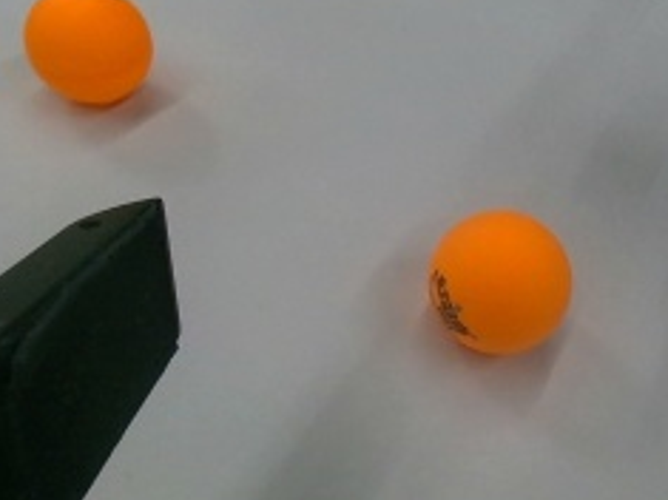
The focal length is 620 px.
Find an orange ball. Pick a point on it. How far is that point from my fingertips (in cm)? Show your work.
Where the fingertips would meet: pixel (461, 224), depth ≈ 11.2 cm
Orange ball: pixel (501, 282), depth ≈ 15.8 cm
Ahead = object depth − fingertip depth = 15.8 − 11.2 = 4.6 cm
Right of the fingertips ≈ 1.5 cm
Down from the fingertips ≈ 1.6 cm
Distance = √(ahead² + right² + down²) = √(4.6² + 1.5² + 1.6²) = 5.1 cm
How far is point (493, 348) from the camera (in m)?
0.166
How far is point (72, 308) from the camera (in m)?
0.069
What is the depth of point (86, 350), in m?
0.072
